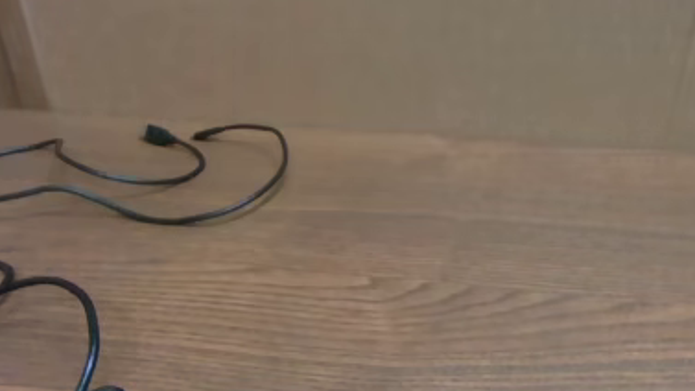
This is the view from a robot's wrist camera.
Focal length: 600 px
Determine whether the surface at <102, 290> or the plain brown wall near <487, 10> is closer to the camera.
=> the surface at <102, 290>
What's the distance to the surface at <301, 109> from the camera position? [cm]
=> 64.9 cm
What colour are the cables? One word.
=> Black
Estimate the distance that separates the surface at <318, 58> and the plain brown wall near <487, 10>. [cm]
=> 17.6 cm
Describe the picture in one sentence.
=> Thin black cables lie on the left side of a wood-grain surface, with a plain brownish wall behind it.
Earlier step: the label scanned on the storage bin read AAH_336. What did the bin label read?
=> AAH_336
